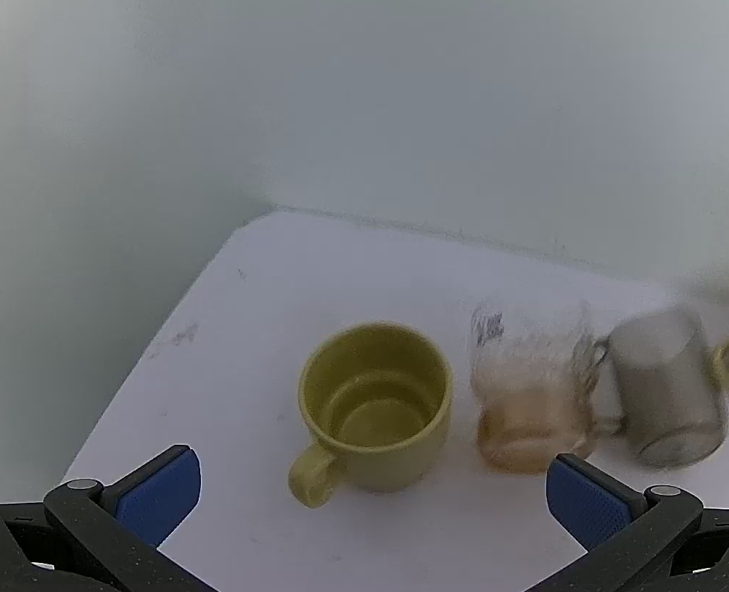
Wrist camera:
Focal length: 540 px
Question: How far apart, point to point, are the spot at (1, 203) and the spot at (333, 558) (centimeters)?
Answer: Approximately 62.0 cm

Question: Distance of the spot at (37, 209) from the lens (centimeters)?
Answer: Approximately 66.3 cm

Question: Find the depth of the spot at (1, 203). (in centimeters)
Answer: Approximately 60.2 cm

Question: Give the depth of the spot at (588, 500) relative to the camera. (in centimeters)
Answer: Approximately 10.8 cm

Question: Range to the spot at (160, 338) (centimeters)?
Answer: Approximately 44.2 cm

